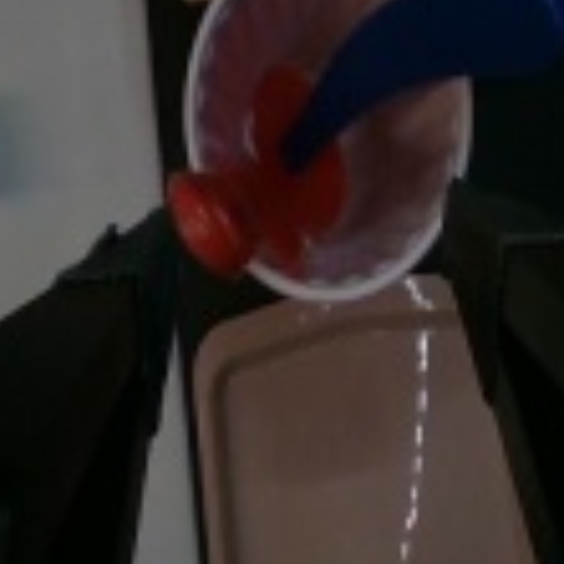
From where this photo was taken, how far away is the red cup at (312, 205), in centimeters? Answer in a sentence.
Relative to the camera, the red cup at (312, 205) sits at a depth of 34.9 centimeters.
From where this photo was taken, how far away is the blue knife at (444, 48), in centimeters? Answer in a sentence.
Relative to the camera, the blue knife at (444, 48) sits at a depth of 25.7 centimeters.
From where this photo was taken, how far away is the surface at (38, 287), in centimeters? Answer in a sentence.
Relative to the camera, the surface at (38, 287) sits at a depth of 36.9 centimeters.
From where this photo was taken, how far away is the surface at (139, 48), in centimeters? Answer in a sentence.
Relative to the camera, the surface at (139, 48) sits at a depth of 36.9 centimeters.
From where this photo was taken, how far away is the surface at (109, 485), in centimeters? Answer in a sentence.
Relative to the camera, the surface at (109, 485) sits at a depth of 11.5 centimeters.
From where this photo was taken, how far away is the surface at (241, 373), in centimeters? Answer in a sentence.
Relative to the camera, the surface at (241, 373) sits at a depth of 37.2 centimeters.
